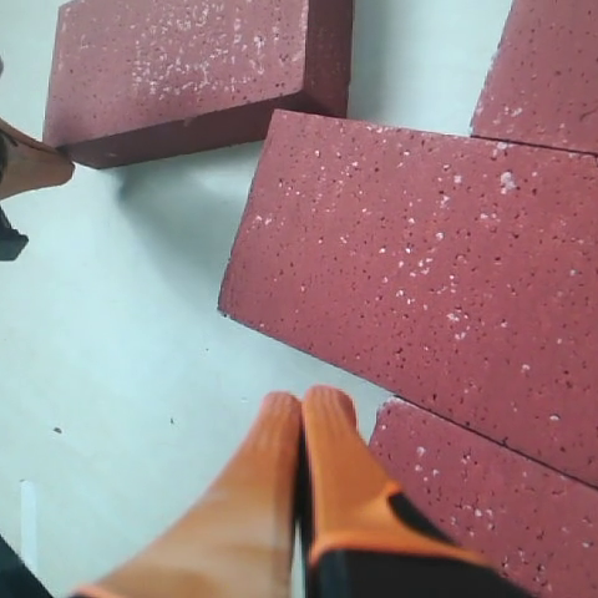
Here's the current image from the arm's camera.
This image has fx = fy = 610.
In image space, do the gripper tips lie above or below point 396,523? Above
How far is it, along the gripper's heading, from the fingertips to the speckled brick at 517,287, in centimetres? Around 12.8 centimetres
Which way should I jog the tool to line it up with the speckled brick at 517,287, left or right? Right
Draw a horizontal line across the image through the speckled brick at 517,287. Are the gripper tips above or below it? Below
